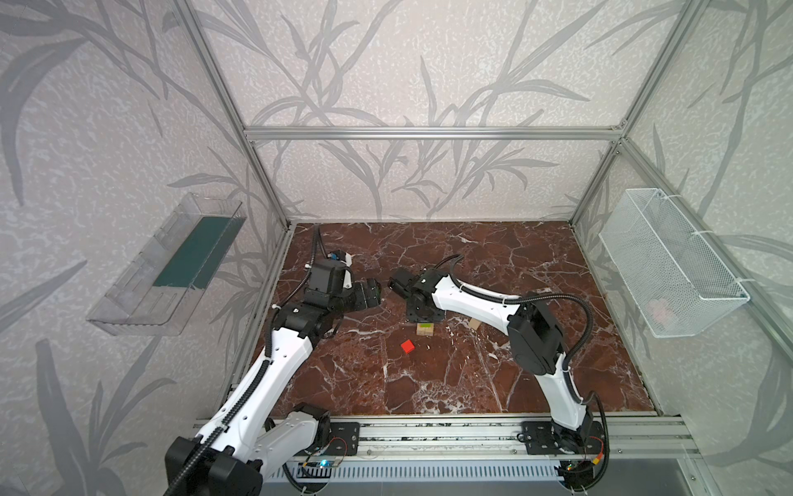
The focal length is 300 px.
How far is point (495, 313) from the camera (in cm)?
55.8
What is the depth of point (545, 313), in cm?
54.9
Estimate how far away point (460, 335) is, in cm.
93.6
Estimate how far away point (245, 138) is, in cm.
95.6
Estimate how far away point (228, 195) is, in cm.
92.5
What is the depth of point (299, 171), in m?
1.098
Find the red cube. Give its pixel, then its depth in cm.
(407, 345), 90.3 cm
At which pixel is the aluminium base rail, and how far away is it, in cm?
(447, 437), 76.6 cm
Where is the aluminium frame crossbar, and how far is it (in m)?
(251, 133), 0.955 m
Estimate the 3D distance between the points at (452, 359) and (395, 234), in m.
0.526
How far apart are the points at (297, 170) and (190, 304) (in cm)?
61.3
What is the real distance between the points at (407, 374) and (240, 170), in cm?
82.7
